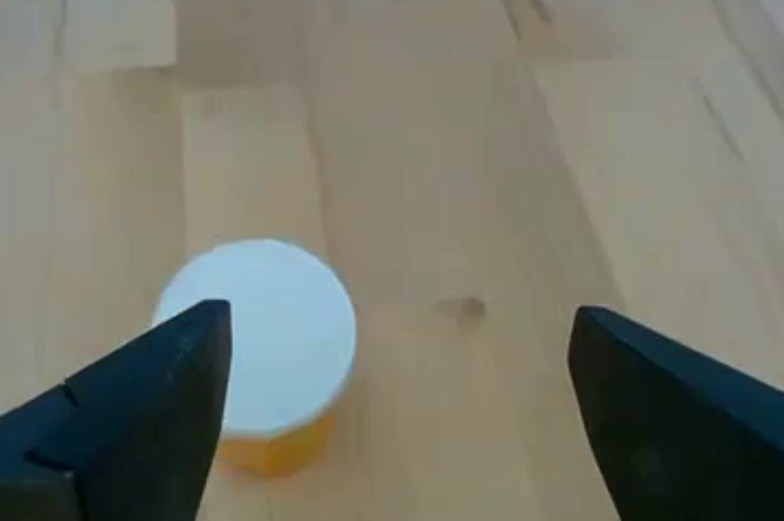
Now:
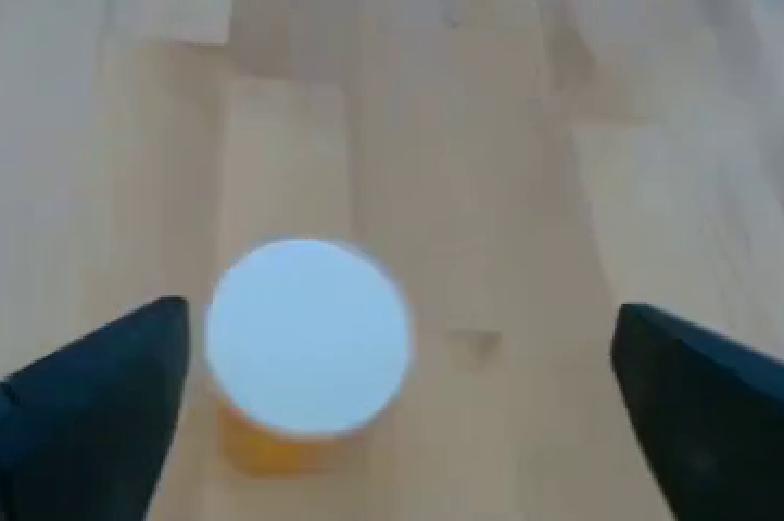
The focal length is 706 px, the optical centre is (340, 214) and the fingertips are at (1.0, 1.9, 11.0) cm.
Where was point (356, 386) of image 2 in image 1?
[303, 375]
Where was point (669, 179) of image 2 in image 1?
[647, 108]
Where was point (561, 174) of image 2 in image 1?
[529, 126]
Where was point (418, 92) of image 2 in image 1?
[372, 72]
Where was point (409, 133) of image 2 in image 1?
[367, 114]
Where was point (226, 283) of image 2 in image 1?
[168, 292]
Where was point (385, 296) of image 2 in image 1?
[327, 283]
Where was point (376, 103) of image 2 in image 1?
[331, 90]
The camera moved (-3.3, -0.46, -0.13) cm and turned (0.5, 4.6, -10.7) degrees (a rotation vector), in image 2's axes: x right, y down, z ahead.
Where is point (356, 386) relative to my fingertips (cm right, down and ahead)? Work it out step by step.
Same point in image 1: (303, 375)
Lens distortion: small
Corrected for the turn = (303, 375) rotated by (-0.5, -4.6, 10.7) degrees = (216, 368)
Disparity in x = 216 - 356 = -140 px
Pixels from centre = 216 - 340 = -124 px
Depth = (focal length * move right - pixels from centre * move ahead) / disparity = (706 * (-3.3) - (-124) * (-0.13)) / (-140) = (-2329.8 - 16.12) / (-140) = -2345.92 / (-140) = 16.8 cm
Right of the camera = (x - centre x) * depth / focal length = (356 - 340) * 16.8 / 706 = 0.4 cm
Down from the camera = (y - centre y) * depth / focal length = (386 - 214) * 16.8 / 706 = 4.1 cm
From the fingertips = (right, down, depth) - fingertips = (0.4, 4.1, 16.8) - (1.0, 1.9, 11.0) = (-0.6, 2.2, 5.8) cm
Is that point where the fingertips would close? no
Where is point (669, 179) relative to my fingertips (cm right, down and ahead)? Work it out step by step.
Same point in image 1: (647, 108)
Lens distortion: small
Corrected for the turn = (647, 108) rotated by (-0.5, -4.6, 10.7) degrees = (595, 169)
Disparity in x = 595 - 669 = -74 px
Pixels from centre = 595 - 340 = 255 px
Depth = (focal length * move right - pixels from centre * move ahead) / disparity = (706 * (-3.3) - 255 * (-0.13)) / (-74) = (-2329.8 - (-33.15)) / (-74) = -2296.65 / (-74) = 31.0 cm
Right of the camera = (x - centre x) * depth / focal length = (669 - 340) * 31.0 / 706 = 14.4 cm
Down from the camera = (y - centre y) * depth / focal length = (179 - 214) * 31.0 / 706 = -1.5 cm
From the fingertips = (right, down, depth) - fingertips = (14.4, -1.5, 31.0) - (1.0, 1.9, 11.0) = (13.4, -3.4, 20.0) cm
Is that point where the fingertips would close? no
